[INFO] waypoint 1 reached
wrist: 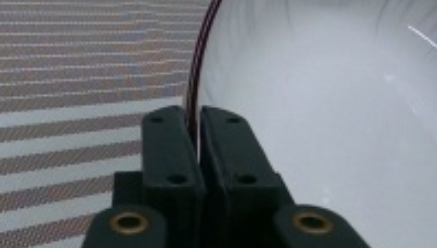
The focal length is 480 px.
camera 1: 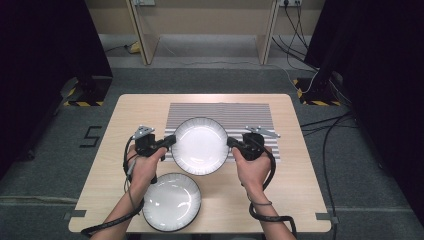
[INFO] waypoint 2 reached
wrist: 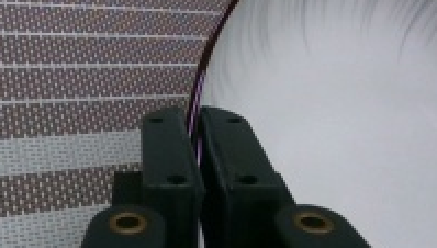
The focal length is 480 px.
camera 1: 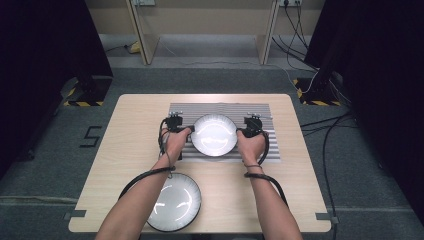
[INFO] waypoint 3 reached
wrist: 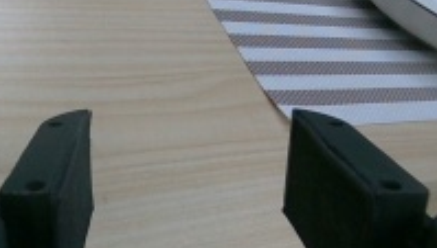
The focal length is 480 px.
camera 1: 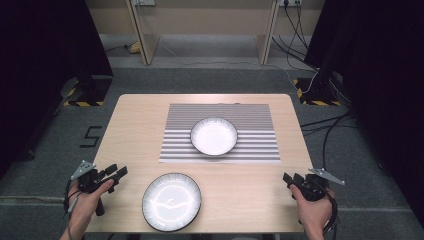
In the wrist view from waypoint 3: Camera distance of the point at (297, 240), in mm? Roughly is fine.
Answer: 188 mm.
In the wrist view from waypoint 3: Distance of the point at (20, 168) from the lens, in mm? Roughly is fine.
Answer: Approximately 75 mm.
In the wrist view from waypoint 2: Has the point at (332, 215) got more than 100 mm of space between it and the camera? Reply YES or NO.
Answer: NO
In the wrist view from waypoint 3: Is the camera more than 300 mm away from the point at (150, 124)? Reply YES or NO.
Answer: NO
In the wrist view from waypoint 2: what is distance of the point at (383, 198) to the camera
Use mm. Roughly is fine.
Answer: Somewhere near 191 mm.
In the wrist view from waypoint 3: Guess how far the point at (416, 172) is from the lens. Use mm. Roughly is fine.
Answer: 250 mm from the camera.
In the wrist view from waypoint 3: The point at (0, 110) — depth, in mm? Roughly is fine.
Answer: About 175 mm from the camera.
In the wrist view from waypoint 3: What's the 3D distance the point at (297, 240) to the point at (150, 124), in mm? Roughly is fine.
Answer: Just about 75 mm.
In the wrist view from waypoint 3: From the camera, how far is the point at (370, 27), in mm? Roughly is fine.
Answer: The point at (370, 27) sits about 344 mm away.
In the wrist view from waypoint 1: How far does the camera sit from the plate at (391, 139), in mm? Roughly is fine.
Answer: Its depth is about 199 mm.
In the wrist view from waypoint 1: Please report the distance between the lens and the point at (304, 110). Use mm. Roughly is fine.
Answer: It's 179 mm away.
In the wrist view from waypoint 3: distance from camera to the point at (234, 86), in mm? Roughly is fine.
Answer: It's about 240 mm away.
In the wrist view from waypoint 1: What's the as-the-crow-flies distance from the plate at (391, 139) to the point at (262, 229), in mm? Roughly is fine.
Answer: 136 mm
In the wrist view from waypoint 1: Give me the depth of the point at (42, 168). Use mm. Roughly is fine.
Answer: Roughly 264 mm from the viewpoint.
